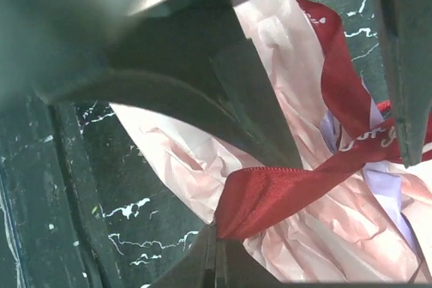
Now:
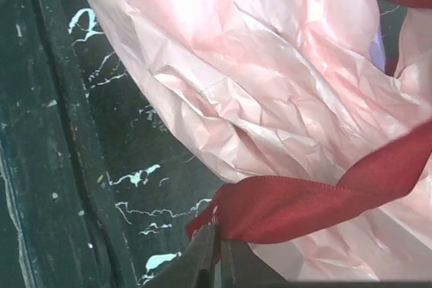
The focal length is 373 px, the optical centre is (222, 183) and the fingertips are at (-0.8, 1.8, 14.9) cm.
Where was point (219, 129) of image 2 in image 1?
[207, 180]
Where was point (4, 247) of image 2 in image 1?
[3, 276]
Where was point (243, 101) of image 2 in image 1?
[226, 159]
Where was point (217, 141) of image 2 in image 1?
[205, 190]
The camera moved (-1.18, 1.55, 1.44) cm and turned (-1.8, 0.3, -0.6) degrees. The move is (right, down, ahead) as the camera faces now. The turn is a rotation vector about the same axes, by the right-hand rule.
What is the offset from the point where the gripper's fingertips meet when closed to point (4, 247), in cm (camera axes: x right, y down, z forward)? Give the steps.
In image 1: (3, 276)
Lens distortion: small
With the camera's turn undone = (3, 276) rotated by (1.8, -0.3, 0.6) degrees = (1, 262)
Shift in y = 262 - 247 = 15 px
Pixels from centre = 262 - 183 = 79 px
Depth = (focal length * move down - pixels from centre * move ahead) / shift = (373 * 1.55 - 79 * 1.44) / 15 = (578.15 - 113.76) / 15 = 464.39 / 15 = 31.0 cm
Right of the camera ≈ -18.4 cm
Down from the camera ≈ 5.3 cm
From the fingertips = (right, down, depth) - fingertips = (-18.4, 5.3, 31.0) - (-0.8, 1.8, 14.9) = (-17.6, 3.5, 16.1) cm
Is that point where the fingertips would close? no
